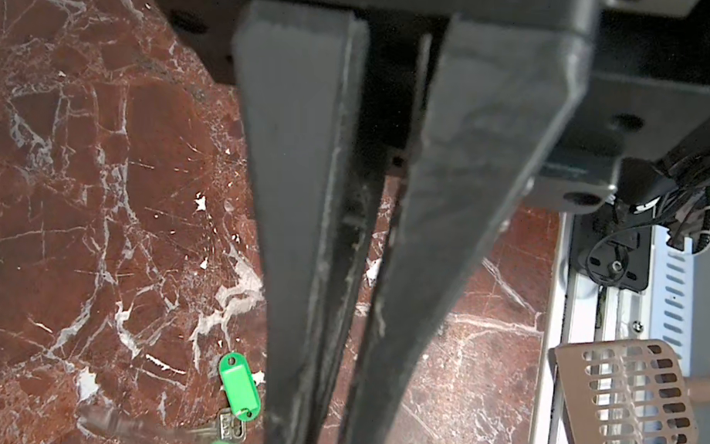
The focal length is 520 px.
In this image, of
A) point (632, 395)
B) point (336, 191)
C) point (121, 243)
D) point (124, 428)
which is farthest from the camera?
point (632, 395)

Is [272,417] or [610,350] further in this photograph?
[610,350]

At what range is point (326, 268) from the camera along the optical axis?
0.082m

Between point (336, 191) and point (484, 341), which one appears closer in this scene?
point (336, 191)

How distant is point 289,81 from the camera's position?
8.0cm

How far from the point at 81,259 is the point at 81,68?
0.549 ft

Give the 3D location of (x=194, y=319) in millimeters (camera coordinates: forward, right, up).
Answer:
(391, -126, -71)

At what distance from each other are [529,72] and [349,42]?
0.084 ft

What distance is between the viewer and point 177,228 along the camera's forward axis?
0.414m

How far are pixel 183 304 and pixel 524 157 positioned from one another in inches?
14.24

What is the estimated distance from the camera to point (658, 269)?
50.9 cm

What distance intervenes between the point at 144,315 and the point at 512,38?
37.0 centimetres

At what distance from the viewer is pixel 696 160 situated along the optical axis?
0.409 meters

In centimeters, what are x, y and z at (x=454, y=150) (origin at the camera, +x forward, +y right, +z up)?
(7.7, 1.4, 0.9)

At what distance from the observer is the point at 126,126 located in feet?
1.426

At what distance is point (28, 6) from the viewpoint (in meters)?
0.453

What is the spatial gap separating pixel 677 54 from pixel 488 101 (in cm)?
4.0

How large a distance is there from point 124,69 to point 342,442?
45.3 centimetres

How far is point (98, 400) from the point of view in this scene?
353 mm

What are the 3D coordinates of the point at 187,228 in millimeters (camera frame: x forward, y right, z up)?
(416, -140, -6)

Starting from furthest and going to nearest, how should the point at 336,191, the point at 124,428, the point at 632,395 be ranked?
the point at 632,395
the point at 124,428
the point at 336,191

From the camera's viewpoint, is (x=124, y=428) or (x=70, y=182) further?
(x=70, y=182)

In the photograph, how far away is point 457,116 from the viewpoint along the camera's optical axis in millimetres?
76
